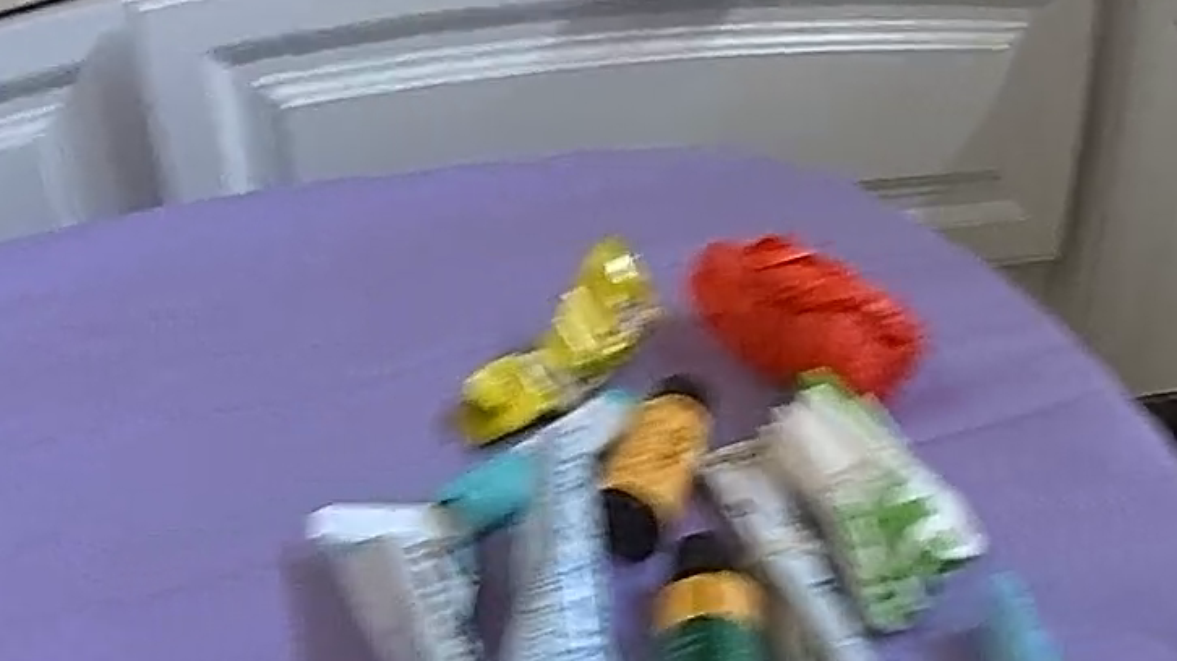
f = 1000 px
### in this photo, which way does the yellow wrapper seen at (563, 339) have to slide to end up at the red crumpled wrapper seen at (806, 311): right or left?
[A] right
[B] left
[A] right

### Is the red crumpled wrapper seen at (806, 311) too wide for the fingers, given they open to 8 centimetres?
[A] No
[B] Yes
[A] No

